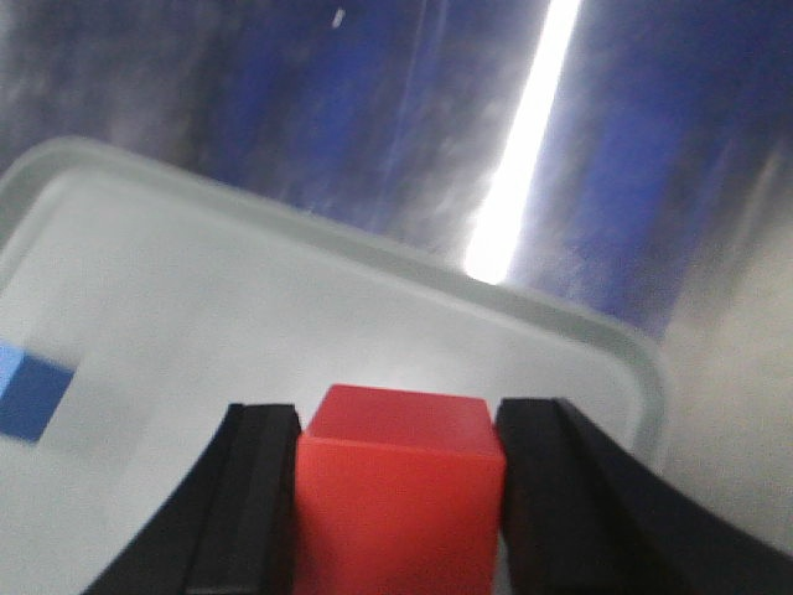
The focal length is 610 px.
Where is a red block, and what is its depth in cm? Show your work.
Location: (399, 490)
Endpoints: (296, 489), (502, 492)
Apparent size = √((502 − 296)² + (492 − 489)²) = 206 px
True size ≈ 3.3 cm
Depth = focal length × true size / apparent size = 610 × 3.3 / 206 = 9.8 cm
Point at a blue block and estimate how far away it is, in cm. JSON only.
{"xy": [31, 394], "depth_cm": 28.6}
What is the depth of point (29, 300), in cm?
33.2
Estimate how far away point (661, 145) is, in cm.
30.9
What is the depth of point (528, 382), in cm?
27.2
